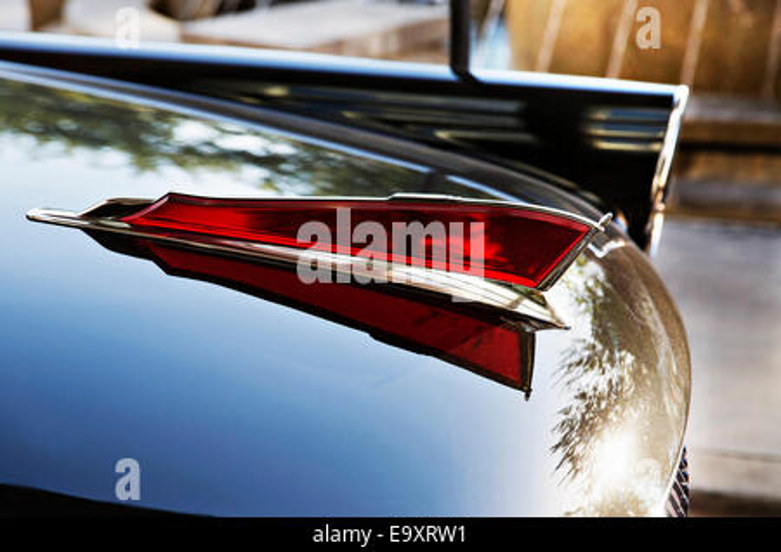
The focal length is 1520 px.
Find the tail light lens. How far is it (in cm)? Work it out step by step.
Position in the image: (427, 247)
Endpoints: (122, 219), (580, 243)
Apparent span = √((580 - 122)² + (243 - 219)²) = 459 px
Physical span ≈ 22.0 cm
Distance = focal length · physical span / apparent span = 1520 · 22.0 / 459 = 72.9 cm
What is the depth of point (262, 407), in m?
0.648
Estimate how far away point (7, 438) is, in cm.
63.1
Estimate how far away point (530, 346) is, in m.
0.712
